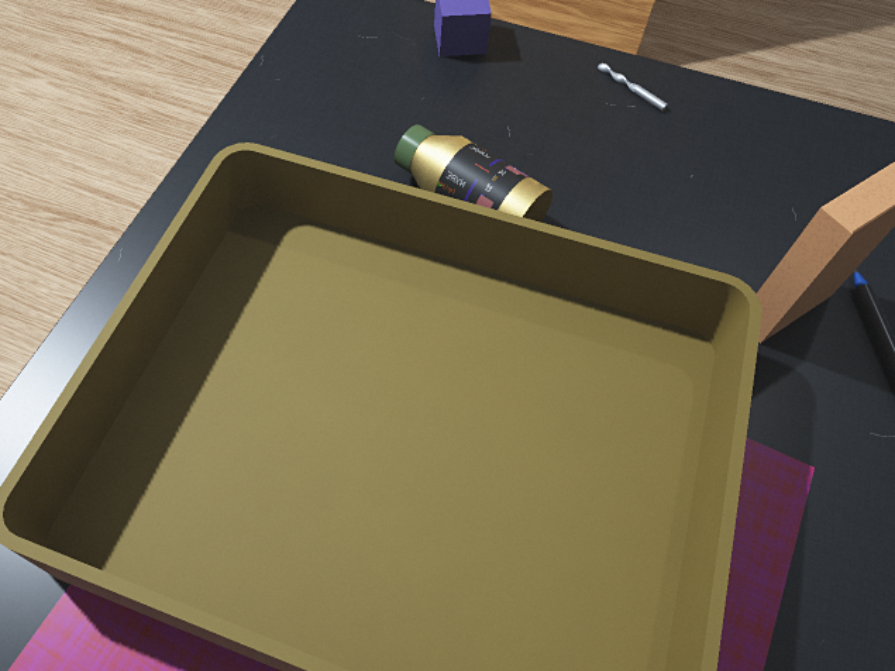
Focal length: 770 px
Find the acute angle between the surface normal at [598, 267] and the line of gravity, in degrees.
90°

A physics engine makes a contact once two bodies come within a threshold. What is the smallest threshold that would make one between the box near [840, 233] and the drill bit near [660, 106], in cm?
15.5 cm

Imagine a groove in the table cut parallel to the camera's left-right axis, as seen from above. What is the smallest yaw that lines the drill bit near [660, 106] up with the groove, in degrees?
46°

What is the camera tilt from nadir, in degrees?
30°

